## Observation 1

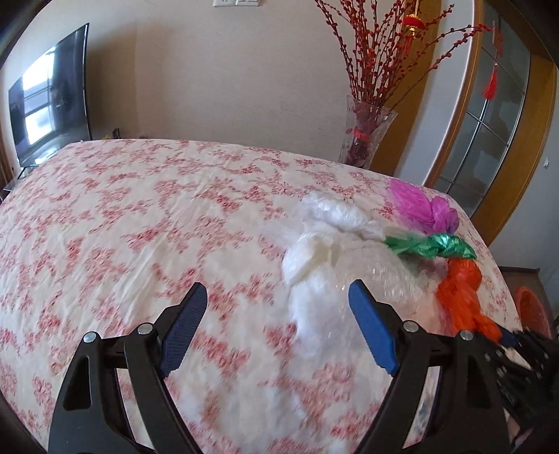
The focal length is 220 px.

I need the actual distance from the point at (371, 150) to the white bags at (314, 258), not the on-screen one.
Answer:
The straight-line distance between the point at (371, 150) and the white bags at (314, 258) is 18.0 inches.
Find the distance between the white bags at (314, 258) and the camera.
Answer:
Seen from the camera, the white bags at (314, 258) lie at a depth of 6.4 inches.
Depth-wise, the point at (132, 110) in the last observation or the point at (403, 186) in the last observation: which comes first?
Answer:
Of the two, the point at (132, 110) in the last observation and the point at (403, 186) in the last observation, the one nearest the camera is the point at (403, 186) in the last observation.
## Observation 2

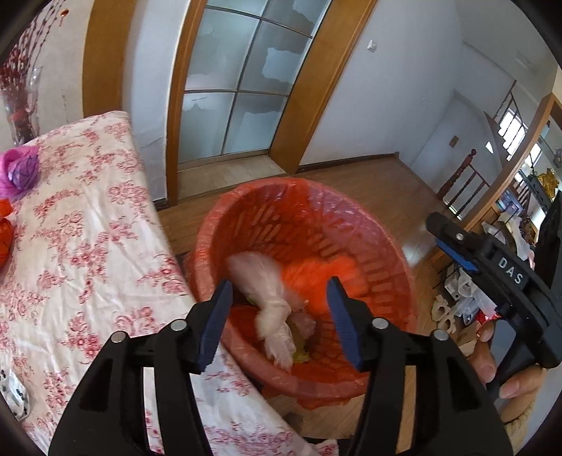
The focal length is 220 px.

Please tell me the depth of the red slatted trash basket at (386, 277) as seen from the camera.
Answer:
Relative to the camera, the red slatted trash basket at (386, 277) sits at a depth of 11.5 inches.
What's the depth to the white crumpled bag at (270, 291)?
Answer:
The white crumpled bag at (270, 291) is at a depth of 10.8 inches.
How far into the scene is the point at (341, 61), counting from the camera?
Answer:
The point at (341, 61) sits 40.4 inches from the camera.
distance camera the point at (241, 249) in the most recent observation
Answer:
The point at (241, 249) in the most recent observation is at a depth of 13.0 inches.
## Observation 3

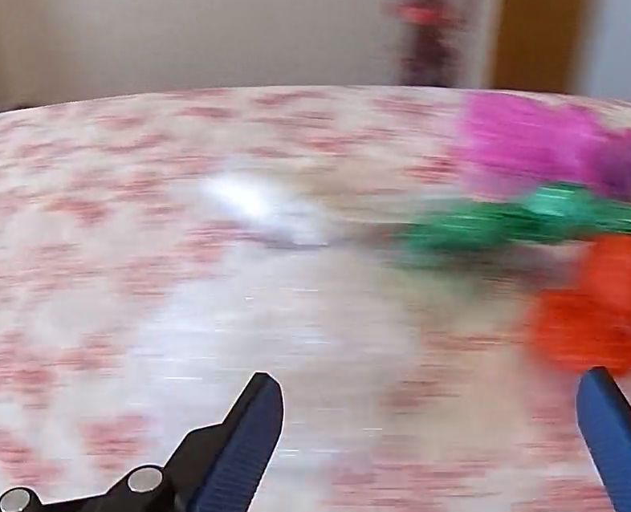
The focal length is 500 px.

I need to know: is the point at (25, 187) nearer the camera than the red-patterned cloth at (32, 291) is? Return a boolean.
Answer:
false
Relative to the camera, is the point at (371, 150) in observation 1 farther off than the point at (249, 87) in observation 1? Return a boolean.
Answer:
false
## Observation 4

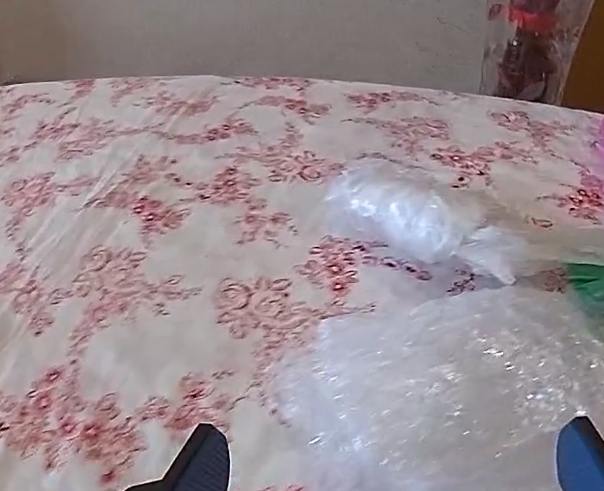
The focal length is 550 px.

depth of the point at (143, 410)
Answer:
Relative to the camera, the point at (143, 410) sits at a depth of 7.7 inches.
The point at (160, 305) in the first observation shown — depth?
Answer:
Seen from the camera, the point at (160, 305) in the first observation shown lies at a depth of 6.3 inches.
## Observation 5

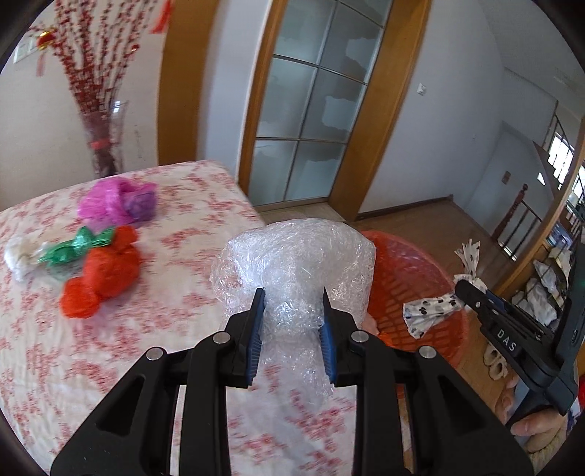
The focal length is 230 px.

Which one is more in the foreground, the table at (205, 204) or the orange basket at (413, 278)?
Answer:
Comparing the table at (205, 204) with the orange basket at (413, 278), the nearer to the camera is the table.
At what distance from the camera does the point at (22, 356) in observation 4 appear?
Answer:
The depth of the point at (22, 356) in observation 4 is 8.5 inches.
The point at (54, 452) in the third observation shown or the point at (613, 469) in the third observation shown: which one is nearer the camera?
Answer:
Of the two, the point at (54, 452) in the third observation shown and the point at (613, 469) in the third observation shown, the one nearest the camera is the point at (613, 469) in the third observation shown.
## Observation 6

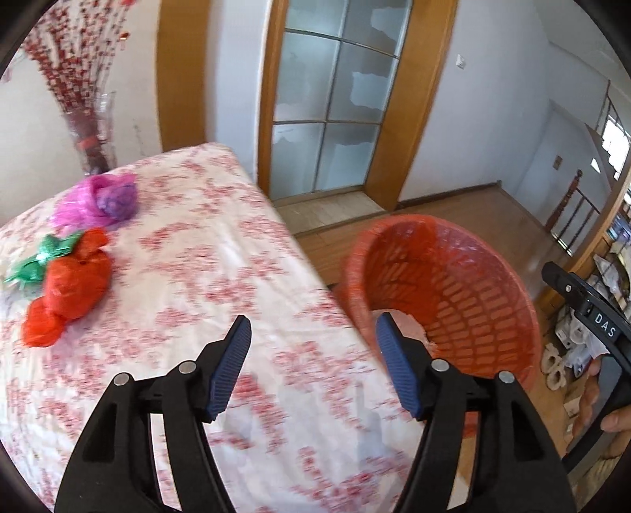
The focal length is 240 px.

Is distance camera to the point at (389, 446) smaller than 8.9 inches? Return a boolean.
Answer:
true
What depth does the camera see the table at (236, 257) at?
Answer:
The depth at the table at (236, 257) is 8.4 inches.
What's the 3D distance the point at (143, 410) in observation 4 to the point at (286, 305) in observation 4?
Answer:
The point at (143, 410) in observation 4 and the point at (286, 305) in observation 4 are 3.0 inches apart.
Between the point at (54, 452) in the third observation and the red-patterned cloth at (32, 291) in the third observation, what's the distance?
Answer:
The estimated distance from the red-patterned cloth at (32, 291) in the third observation to the point at (54, 452) in the third observation is 4.6 inches.
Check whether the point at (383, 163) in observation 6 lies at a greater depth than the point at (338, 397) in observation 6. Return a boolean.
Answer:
true
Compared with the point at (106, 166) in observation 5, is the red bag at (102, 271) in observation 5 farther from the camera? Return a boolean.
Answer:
false
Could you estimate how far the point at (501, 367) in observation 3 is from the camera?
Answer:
The distance between the camera and the point at (501, 367) in observation 3 comes out to 8.3 inches.
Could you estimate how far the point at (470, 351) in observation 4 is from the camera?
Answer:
The distance between the camera and the point at (470, 351) in observation 4 comes out to 6.5 inches.
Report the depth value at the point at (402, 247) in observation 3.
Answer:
The depth at the point at (402, 247) in observation 3 is 10.7 inches.
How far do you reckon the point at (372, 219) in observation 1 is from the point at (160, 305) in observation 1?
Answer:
The real-world distance between the point at (372, 219) in observation 1 and the point at (160, 305) in observation 1 is approximately 9.2 inches.
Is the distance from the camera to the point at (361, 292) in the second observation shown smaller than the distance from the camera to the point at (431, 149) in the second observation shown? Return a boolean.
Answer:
true
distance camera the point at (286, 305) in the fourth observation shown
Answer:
Looking through the camera, the point at (286, 305) in the fourth observation shown is about 9.3 inches away.
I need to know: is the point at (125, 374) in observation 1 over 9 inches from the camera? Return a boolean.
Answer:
false
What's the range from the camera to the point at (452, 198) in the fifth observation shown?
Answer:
The photo places the point at (452, 198) in the fifth observation shown at a depth of 126.1 inches.
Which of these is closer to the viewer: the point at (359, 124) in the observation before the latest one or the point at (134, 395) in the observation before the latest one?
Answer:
Of the point at (134, 395) in the observation before the latest one and the point at (359, 124) in the observation before the latest one, the one nearer the lens is the point at (134, 395) in the observation before the latest one.
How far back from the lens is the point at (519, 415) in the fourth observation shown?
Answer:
The point at (519, 415) in the fourth observation shown is at a depth of 5.7 inches.
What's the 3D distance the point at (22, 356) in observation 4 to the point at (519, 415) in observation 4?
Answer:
The point at (22, 356) in observation 4 and the point at (519, 415) in observation 4 sit about 7.9 inches from each other.
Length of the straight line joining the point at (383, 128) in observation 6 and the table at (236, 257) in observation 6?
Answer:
The straight-line distance between the point at (383, 128) in observation 6 and the table at (236, 257) in observation 6 is 62.5 inches.
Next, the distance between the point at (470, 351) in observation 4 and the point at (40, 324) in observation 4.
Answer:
Straight-line distance, the point at (470, 351) in observation 4 to the point at (40, 324) in observation 4: 7.4 inches.
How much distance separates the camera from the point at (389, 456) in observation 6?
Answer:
The point at (389, 456) in observation 6 appears at a camera distance of 4.5 inches.
